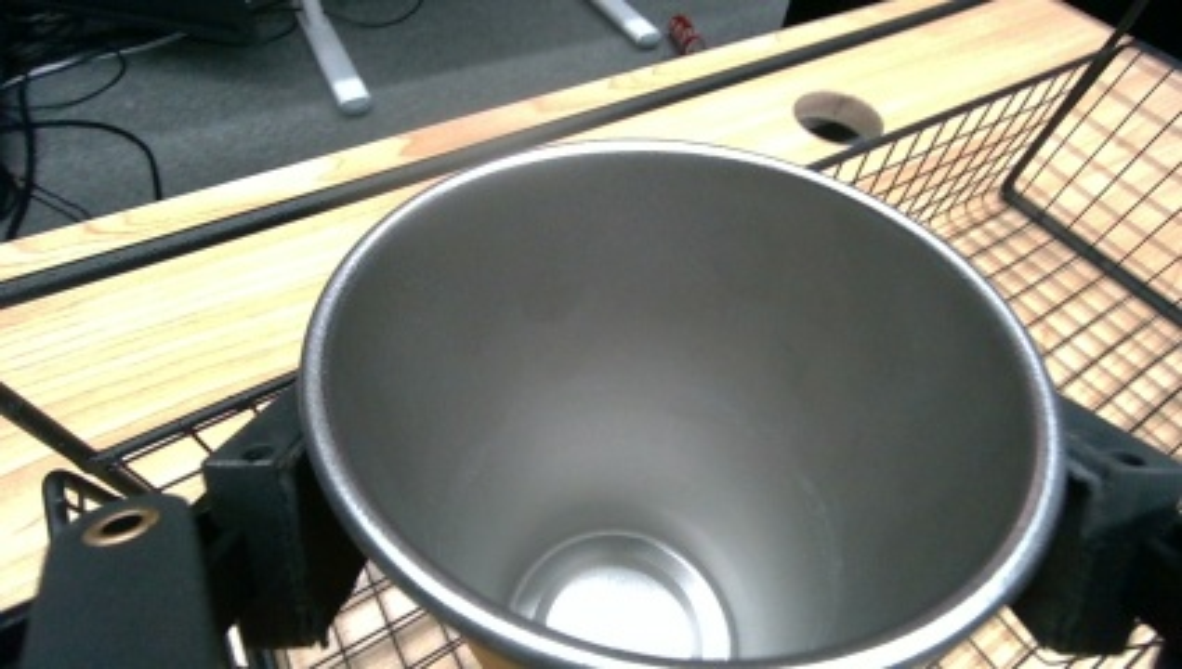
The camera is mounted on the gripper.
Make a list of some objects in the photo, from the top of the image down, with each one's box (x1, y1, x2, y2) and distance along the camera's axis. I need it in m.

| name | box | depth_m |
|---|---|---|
| black wire basket | [100, 45, 1182, 669] | 0.307 |
| black cable | [33, 184, 92, 223] | 1.108 |

